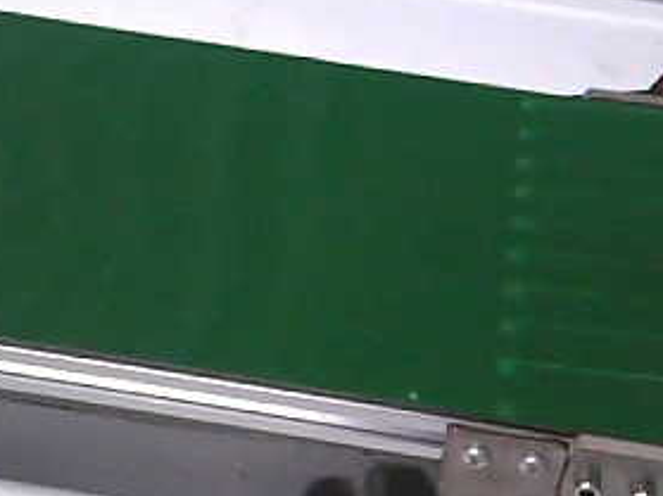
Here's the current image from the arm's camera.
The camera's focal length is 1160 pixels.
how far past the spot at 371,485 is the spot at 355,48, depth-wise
Approximately 41.4cm
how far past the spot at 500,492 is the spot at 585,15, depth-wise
Approximately 20.2cm
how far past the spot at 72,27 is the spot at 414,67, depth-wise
Approximately 9.3cm
